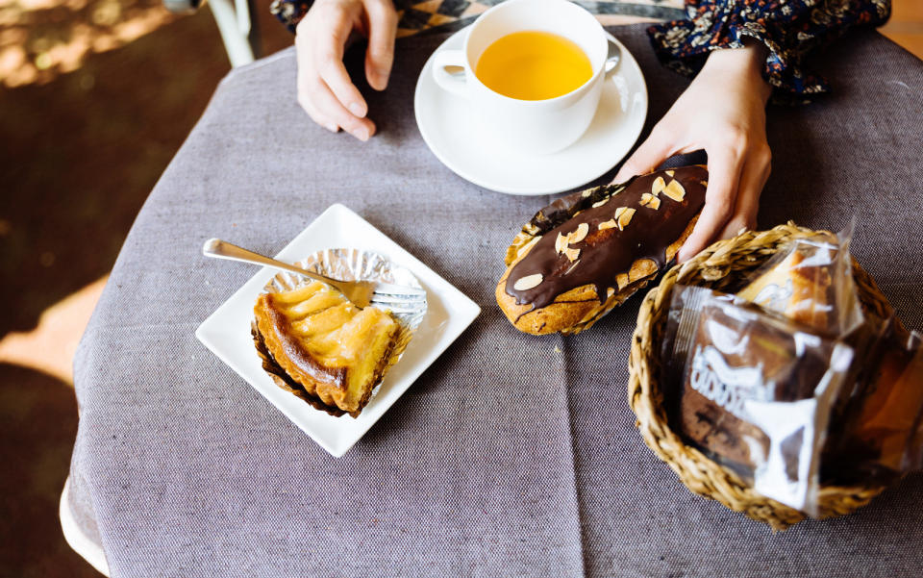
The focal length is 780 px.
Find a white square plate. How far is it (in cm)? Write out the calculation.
Position in the image: (399, 375)
Opposite edges: (218, 358), (468, 298)
Apparent size = √((468 − 218)² + (358 − 298)²) = 257 px
Real size ≈ 16.8 cm
Depth = focal length × real size ÷ apparent size = 780 × 16.8 ÷ 257 = 51.0 cm
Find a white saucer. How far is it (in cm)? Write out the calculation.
Position in the image: (523, 168)
Opposite edges: (423, 138), (640, 132)
Apparent size = √((640 − 423)² + (138 − 132)²) = 217 px
Real size ≈ 15.4 cm
Depth = focal length × real size ÷ apparent size = 780 × 15.4 ÷ 217 = 55.4 cm
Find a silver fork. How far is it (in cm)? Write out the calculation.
Position in the image: (348, 289)
Opposite edges: (202, 246), (423, 304)
Apparent size = √((423 − 202)² + (304 − 246)²) = 228 px
Real size ≈ 15.2 cm
Depth = focal length × real size ÷ apparent size = 780 × 15.2 ÷ 228 = 52.0 cm
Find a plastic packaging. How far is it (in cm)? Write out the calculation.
Position in the image: (754, 389)
Opposite edges: (681, 286), (815, 515)
Apparent size = √((815 − 681)² + (515 − 286)²) = 265 px
Real size ≈ 13.1 cm
Depth = focal length × real size ÷ apparent size = 780 × 13.1 ÷ 265 = 38.6 cm
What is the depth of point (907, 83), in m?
0.580
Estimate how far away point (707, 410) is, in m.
0.396
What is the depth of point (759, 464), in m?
0.377
